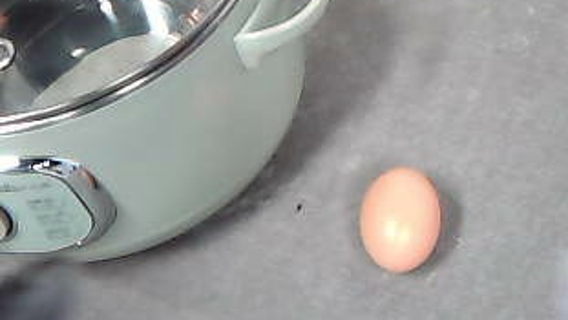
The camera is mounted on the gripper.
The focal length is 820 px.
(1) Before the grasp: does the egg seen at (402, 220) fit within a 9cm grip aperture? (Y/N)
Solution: Y.
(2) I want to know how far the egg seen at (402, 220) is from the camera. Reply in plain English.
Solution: From the lens, the egg seen at (402, 220) is about 42.0cm away.
